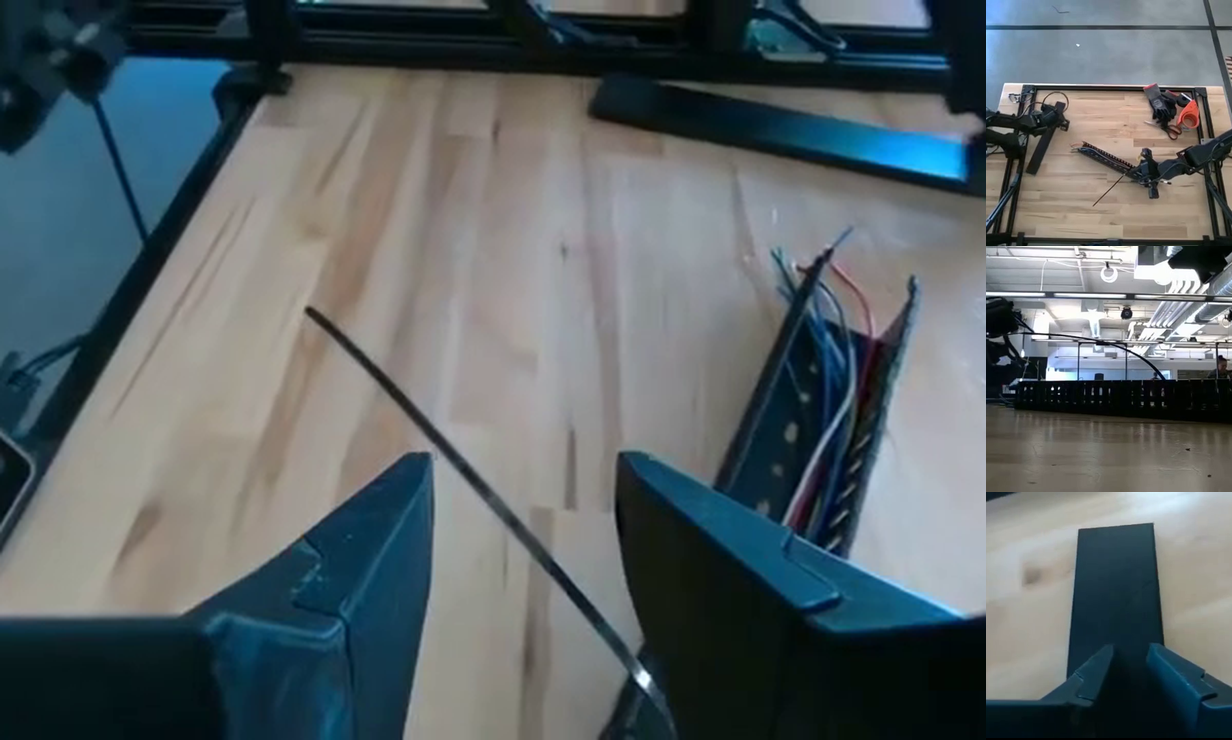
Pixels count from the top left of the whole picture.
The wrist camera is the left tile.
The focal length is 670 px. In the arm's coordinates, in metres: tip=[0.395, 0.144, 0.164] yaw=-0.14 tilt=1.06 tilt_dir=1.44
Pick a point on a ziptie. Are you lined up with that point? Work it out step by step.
Ziptie: at (481, 488)
Going straight down, the gripper lands at: (503, 733)
Offset right in the image ≈ -0.006 m
Offset up in the image ≈ 0.103 m
Image right, in the arm's axes = (cos(yaw), sin(yaw)) = (cos(-0.14), sin(-0.14)) = (0.990, -0.140)
Image up, in the arm's axes = (-sin(yaw), cos(yaw)) = (0.140, 0.990)
Move = offset right * image right + offset up * image up = -0.006 * (0.990, -0.140) + 0.103 * (0.140, 0.990) = (0.008, 0.103) m
Goal = tip + move = (0.395, 0.144) + (0.008, 0.103) = (0.403, 0.247) m
Length of the move = sqrt(0.008^2 + 0.103^2) = 0.103 m
Lined up (within 0.02 m)? 0.103 >= 0.02, so no
